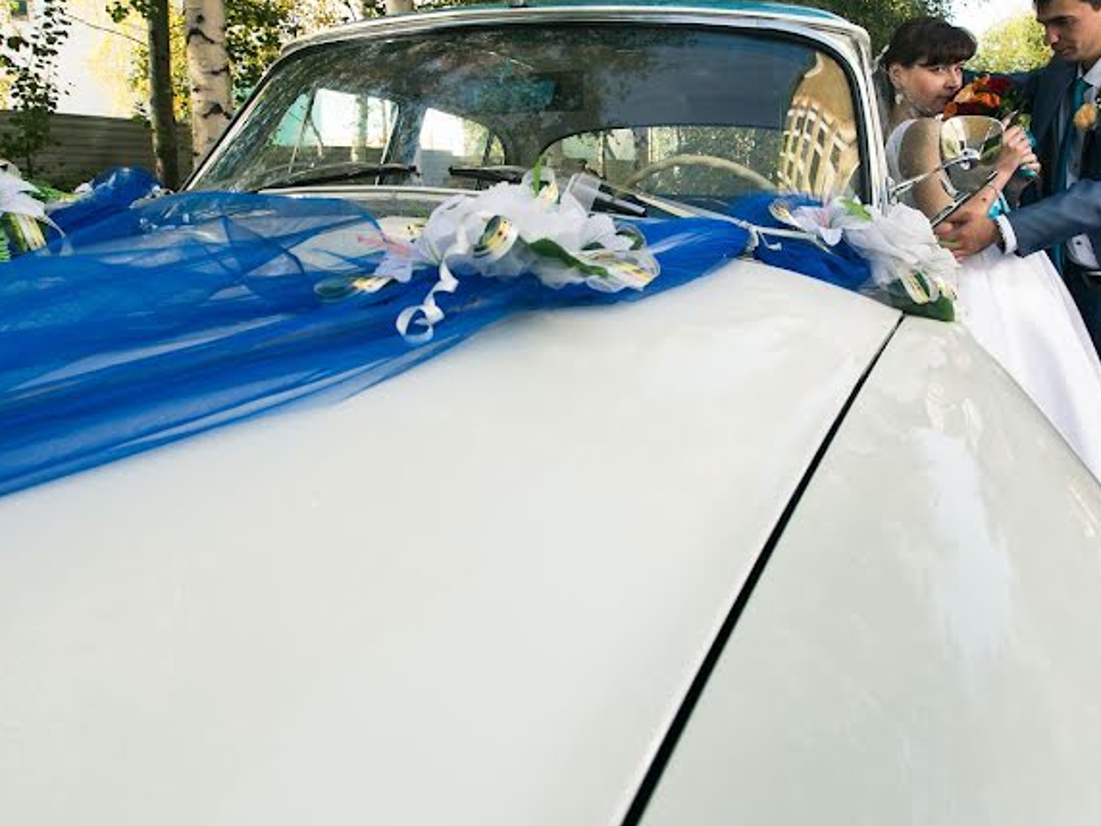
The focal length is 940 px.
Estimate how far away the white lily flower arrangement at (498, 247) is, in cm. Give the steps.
Endpoints: (378, 285), (625, 225)
True size: about 34.1 cm
Apparent size = sqrt((625 - 378)^2 + (285 - 225)^2) = 254 px
Distance = focal length * true size / apparent size = 940 * 34.1 / 254 = 126.2 cm
